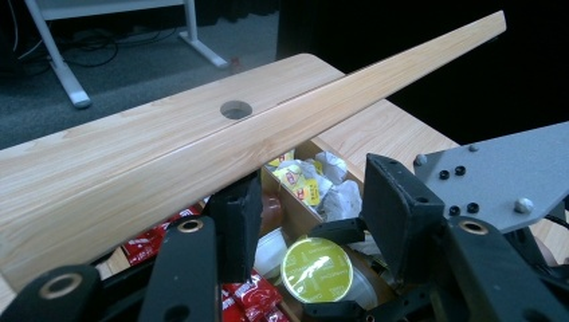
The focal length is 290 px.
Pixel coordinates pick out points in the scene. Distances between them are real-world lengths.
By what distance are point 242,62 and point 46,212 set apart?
190.6cm

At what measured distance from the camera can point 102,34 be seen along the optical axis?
6.042 feet

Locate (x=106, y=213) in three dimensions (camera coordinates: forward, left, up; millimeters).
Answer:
(66, 41, -12)

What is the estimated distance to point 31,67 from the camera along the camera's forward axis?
5.034ft

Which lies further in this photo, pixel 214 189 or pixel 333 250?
pixel 333 250

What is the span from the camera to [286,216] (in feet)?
0.928

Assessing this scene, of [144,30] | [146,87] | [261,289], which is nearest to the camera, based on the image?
[261,289]

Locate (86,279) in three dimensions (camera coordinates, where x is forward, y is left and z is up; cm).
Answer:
(5.4, 3.7, -2.2)

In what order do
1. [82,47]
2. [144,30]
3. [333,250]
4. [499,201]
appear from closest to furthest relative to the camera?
[499,201], [333,250], [82,47], [144,30]

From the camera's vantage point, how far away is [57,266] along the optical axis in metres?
0.061

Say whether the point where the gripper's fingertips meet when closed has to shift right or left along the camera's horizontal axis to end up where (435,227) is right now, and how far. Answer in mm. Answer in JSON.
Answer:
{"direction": "right", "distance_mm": 28}

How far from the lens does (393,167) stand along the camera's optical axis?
3.58 inches

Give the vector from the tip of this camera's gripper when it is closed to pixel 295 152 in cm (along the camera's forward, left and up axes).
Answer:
(23.3, -0.4, 1.8)

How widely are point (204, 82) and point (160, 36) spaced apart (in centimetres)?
61.0

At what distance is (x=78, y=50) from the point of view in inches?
66.82

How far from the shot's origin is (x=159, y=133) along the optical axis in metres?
0.405

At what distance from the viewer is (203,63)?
1764 millimetres

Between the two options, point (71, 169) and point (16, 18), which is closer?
point (71, 169)

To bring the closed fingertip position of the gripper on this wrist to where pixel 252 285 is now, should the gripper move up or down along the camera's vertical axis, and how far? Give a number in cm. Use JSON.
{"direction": "down", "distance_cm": 7.9}

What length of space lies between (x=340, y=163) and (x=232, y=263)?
0.773 feet

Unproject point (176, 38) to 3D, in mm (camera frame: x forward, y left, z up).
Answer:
(1943, 725, 826)

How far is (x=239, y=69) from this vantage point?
1.774 m

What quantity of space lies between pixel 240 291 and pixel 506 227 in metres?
0.158

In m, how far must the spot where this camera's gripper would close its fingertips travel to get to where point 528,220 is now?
0.088

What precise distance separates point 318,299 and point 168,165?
0.167 m

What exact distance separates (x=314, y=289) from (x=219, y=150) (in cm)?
16.1
